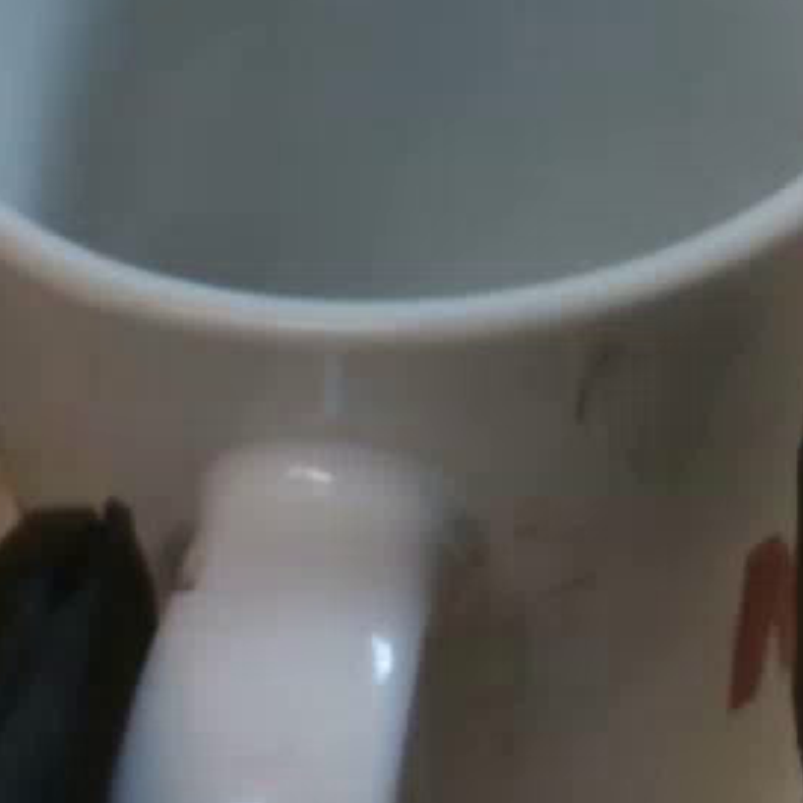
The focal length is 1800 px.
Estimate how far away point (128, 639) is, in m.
0.107
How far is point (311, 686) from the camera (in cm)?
10.0
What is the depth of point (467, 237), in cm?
19.5
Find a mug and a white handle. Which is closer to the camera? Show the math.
Mug: pixel (402, 98), depth: about 18.7 cm
White handle: pixel (258, 763), depth: about 9.7 cm
Compare the depths: 9.7 < 18.7
Answer: white handle
